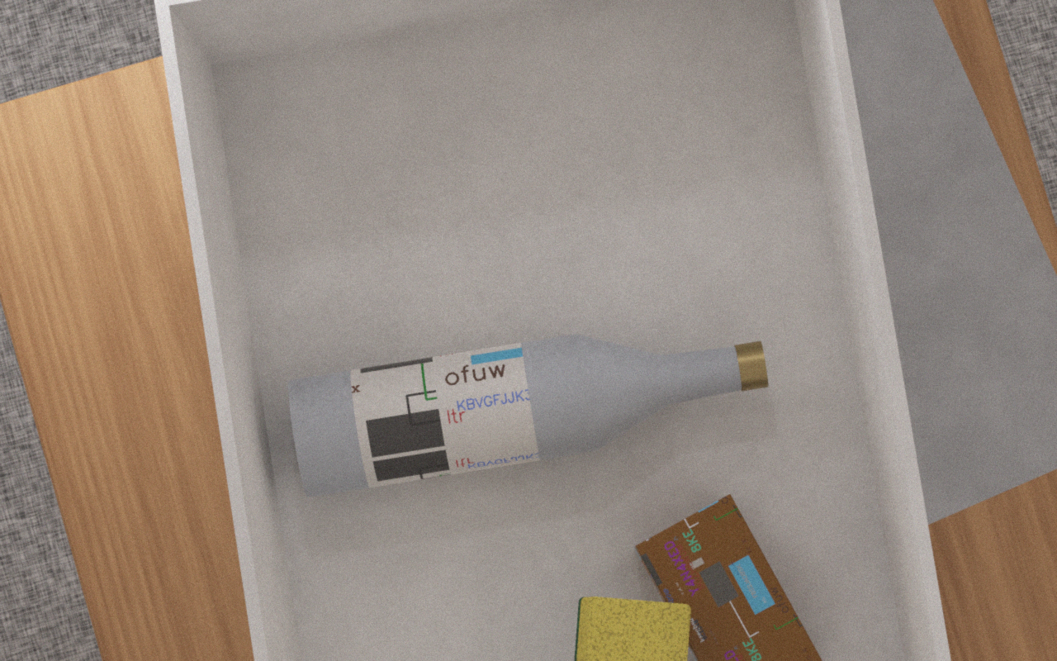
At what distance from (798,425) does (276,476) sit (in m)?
0.340

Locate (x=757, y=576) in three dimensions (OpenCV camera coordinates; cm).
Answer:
(14.3, 15.3, 211.9)

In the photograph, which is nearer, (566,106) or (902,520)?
(902,520)

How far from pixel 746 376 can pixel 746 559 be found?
11.8 cm

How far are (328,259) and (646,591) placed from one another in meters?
0.299

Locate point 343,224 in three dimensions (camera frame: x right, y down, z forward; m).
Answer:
(-0.121, -0.069, 2.216)

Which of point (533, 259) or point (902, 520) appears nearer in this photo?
point (902, 520)

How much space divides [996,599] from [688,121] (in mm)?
368

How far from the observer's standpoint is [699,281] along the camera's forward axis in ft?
7.242

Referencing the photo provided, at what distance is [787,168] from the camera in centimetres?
221.2

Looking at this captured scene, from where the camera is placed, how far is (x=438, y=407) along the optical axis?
6.982 ft

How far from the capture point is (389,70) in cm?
222.3

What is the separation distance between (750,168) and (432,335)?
0.234 m

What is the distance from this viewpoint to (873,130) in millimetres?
2216

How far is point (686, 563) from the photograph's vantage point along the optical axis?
212.1cm

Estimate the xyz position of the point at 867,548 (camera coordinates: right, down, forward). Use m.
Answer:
(0.219, 0.141, 2.191)

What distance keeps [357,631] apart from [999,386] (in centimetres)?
44.5

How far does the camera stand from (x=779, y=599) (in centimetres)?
211.8

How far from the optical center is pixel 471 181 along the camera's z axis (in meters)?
2.216

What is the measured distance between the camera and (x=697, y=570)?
6.956 feet
